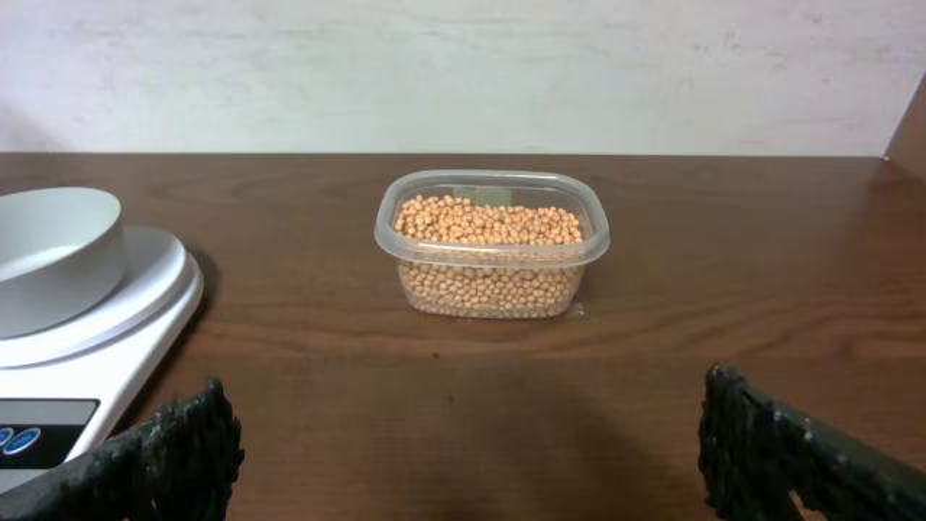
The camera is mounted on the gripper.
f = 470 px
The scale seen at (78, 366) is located 11.5 inches from the end effector's fingertips.
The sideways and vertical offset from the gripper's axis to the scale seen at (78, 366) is 8.9 inches to the left and 4.0 inches down.
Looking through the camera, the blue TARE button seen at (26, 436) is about 9.5 inches away.
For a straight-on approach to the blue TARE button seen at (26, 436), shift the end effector 8.8 inches to the left and 4.4 inches down.
